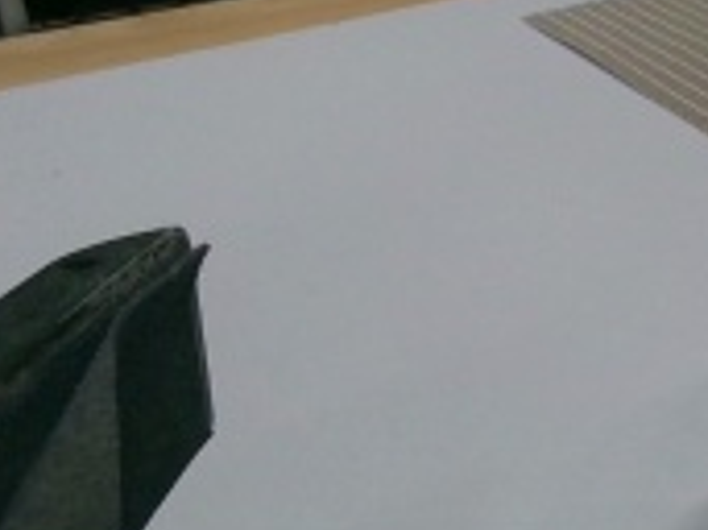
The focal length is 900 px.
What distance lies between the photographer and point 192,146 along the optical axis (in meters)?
0.363

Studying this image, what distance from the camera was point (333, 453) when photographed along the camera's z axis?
23.9cm

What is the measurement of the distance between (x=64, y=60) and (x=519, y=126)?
0.734 ft

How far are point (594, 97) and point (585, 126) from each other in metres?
0.028

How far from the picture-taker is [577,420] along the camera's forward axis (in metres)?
0.240

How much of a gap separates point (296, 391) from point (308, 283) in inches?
1.85

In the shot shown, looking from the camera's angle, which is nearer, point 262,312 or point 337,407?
point 337,407

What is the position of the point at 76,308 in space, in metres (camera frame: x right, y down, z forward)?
(-0.021, 0.003, 0.077)

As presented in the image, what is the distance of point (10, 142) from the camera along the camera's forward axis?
370 millimetres

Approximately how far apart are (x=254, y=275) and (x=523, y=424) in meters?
0.103

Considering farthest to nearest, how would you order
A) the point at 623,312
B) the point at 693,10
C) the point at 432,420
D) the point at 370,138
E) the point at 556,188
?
the point at 693,10 > the point at 370,138 > the point at 556,188 > the point at 623,312 > the point at 432,420

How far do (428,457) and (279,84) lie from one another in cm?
21.6

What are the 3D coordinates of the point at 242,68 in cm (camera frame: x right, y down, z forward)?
(-4.7, -8.8, 41.5)

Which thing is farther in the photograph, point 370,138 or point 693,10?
point 693,10

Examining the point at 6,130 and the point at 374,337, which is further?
the point at 6,130

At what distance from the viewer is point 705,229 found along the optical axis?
0.997 ft

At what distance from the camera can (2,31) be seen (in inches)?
64.96

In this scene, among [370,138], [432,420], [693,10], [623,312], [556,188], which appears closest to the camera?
[432,420]

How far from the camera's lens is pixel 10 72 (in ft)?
1.457

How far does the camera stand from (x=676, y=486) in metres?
0.220

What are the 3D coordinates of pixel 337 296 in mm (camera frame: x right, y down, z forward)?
(-4, 9, 288)

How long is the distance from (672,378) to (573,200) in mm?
93

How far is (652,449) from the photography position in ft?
0.755
